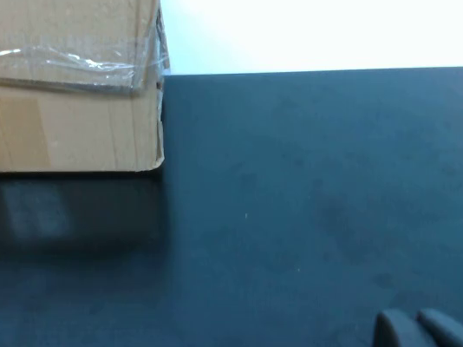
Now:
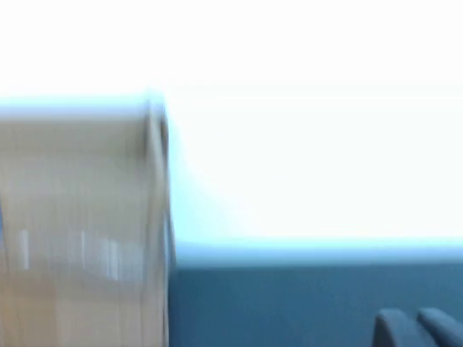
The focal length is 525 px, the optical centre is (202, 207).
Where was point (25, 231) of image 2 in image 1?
out of view
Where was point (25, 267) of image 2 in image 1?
[0, 62]
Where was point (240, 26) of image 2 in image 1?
out of view
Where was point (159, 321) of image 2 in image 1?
[152, 127]
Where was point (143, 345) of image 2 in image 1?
[136, 152]
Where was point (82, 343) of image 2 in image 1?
[72, 149]
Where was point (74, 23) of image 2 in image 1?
out of view
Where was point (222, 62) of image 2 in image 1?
out of view
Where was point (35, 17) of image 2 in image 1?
out of view
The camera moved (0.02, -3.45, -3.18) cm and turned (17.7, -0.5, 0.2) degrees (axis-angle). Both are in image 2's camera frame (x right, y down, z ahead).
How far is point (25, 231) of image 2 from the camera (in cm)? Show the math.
Match in image 1: out of view, so can't triangulate
Estimated depth ≈ 45.1 cm
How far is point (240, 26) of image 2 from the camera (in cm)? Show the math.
Match in image 1: out of view, so can't triangulate
Estimated depth ≈ 60.2 cm
